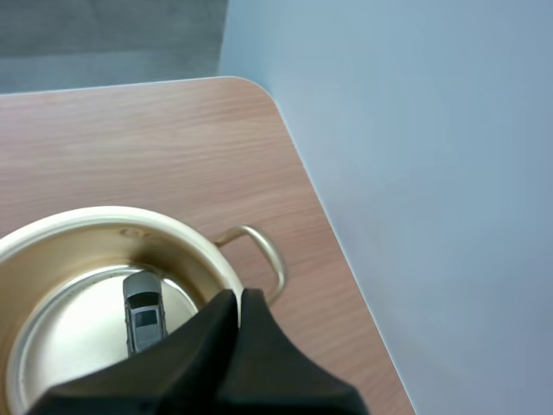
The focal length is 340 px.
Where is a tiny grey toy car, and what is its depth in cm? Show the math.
Pixel: (144, 315)
Edges: (126, 314), (163, 311)
Size in pixels = sqrt((163 - 126)^2 + (314 - 311)^2) = 37 px
Physical size: about 2.0 cm
Distance from the camera = focal length * physical size / size in pixels = 340 * 2.0 / 37 = 18.4 cm
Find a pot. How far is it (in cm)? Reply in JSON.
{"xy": [66, 264], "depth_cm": 19.8}
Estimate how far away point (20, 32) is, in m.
1.137
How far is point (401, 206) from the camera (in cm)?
23.7
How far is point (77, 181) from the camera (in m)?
0.274
